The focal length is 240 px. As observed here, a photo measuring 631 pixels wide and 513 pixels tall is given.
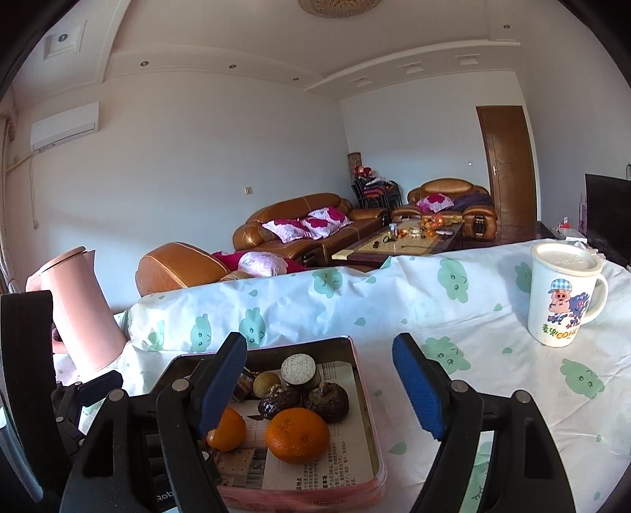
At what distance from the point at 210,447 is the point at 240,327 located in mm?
190

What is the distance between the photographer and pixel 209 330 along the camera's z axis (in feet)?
1.106

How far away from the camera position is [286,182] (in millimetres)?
3302

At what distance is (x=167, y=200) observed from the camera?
207.0 cm

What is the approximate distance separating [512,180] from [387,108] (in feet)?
8.528

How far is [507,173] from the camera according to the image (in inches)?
114.19

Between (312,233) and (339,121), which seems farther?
(339,121)

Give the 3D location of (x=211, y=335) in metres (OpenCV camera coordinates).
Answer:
(-0.162, 0.096, 0.333)

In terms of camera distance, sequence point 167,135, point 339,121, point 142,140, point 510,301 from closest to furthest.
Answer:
point 510,301 → point 142,140 → point 167,135 → point 339,121

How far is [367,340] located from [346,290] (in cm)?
6.9

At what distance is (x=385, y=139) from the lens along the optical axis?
3930 millimetres

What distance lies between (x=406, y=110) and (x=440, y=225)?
9.961 feet

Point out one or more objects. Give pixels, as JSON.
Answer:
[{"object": "mug", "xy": [564, 294]}]

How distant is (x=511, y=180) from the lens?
2911mm

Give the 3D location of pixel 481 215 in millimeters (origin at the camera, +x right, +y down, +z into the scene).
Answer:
(2155, -742, 2614)

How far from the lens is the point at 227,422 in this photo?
15.9 centimetres

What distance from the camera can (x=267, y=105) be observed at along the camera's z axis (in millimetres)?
2884

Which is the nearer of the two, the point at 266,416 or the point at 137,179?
the point at 266,416
